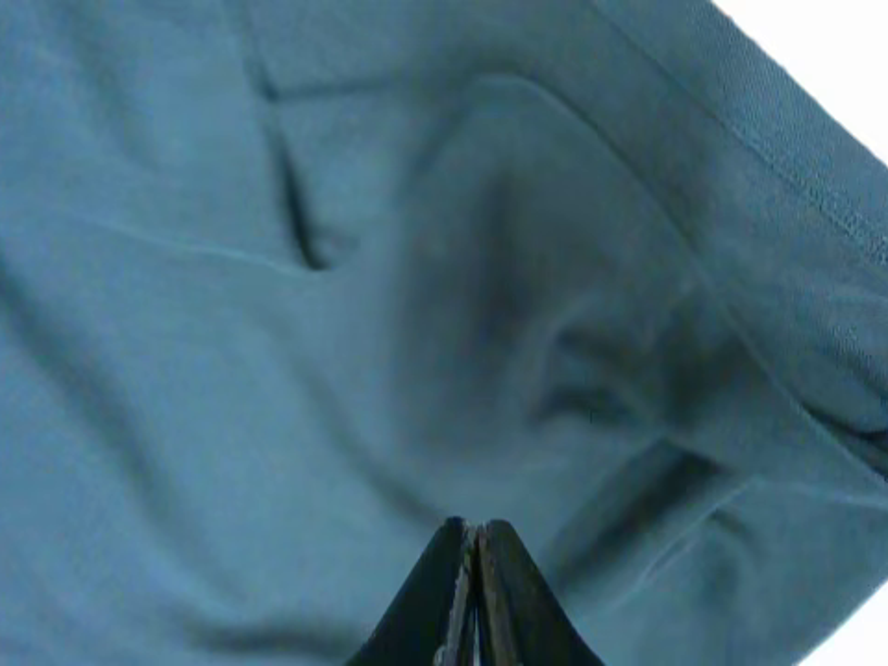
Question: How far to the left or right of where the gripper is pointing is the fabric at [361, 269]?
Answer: Seen from the wrist camera, the fabric at [361, 269] is offset from the fingertips by 3.4cm left.

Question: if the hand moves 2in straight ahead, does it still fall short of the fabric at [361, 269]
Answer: yes

